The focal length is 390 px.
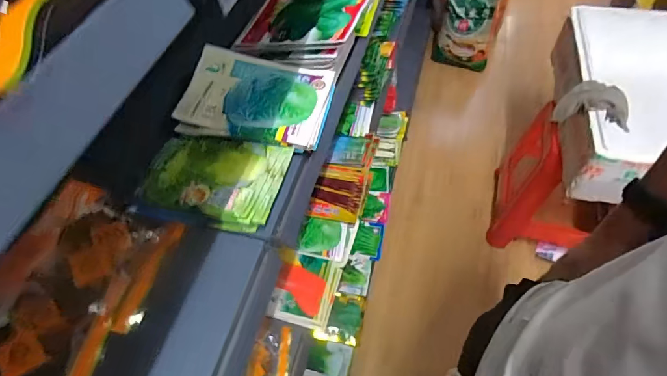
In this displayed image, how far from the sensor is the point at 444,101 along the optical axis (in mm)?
1973

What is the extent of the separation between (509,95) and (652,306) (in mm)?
1965

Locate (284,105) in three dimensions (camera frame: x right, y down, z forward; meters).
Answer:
(-0.065, -0.111, 0.518)

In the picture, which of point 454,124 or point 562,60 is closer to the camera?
point 562,60

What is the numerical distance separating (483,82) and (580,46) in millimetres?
850

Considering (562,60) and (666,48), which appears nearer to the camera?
(666,48)

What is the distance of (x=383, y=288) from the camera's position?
58.21 inches

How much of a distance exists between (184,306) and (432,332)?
113.2 cm

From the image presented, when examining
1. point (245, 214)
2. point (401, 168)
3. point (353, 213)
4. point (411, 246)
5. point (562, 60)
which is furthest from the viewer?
point (401, 168)

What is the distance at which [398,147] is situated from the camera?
151.4cm

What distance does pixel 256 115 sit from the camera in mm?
511

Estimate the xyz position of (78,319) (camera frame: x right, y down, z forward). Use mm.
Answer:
(-257, 132, 391)

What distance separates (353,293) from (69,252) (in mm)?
860

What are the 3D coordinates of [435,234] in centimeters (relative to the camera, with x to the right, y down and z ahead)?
(42.2, 19.1, 160.1)

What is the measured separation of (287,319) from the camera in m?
0.75

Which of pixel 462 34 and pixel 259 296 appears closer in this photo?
pixel 259 296

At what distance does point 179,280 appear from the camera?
0.49 meters

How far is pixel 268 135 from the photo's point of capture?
1.638 feet

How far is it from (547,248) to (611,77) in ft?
1.92

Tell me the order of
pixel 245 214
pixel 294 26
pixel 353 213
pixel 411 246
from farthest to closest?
pixel 411 246 > pixel 353 213 > pixel 294 26 > pixel 245 214

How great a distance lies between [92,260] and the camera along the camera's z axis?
414 millimetres

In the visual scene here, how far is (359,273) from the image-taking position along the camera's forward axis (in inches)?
46.65

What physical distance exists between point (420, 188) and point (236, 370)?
145.2cm
